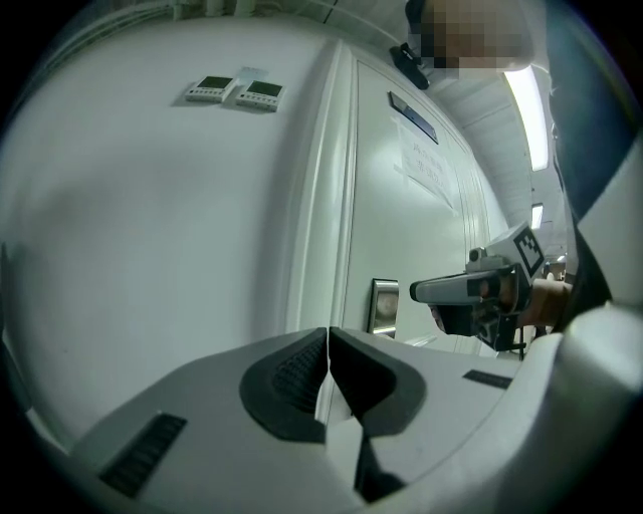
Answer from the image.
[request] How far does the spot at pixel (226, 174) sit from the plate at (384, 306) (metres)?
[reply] About 0.368 meters.
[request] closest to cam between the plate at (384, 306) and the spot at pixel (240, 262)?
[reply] The spot at pixel (240, 262).
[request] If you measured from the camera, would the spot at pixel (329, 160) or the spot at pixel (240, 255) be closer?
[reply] The spot at pixel (240, 255).
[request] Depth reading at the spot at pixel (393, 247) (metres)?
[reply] About 0.318 meters.
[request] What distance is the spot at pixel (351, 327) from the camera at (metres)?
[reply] About 0.265 meters.
